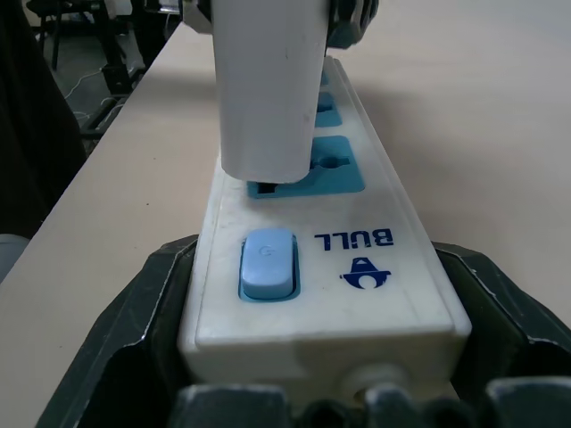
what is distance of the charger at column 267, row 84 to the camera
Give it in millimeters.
70
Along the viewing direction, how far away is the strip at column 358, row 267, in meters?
0.070
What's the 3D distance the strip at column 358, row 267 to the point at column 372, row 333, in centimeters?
1.4
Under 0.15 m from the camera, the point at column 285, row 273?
Yes
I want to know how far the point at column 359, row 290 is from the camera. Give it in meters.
0.067
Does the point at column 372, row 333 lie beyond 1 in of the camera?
Yes
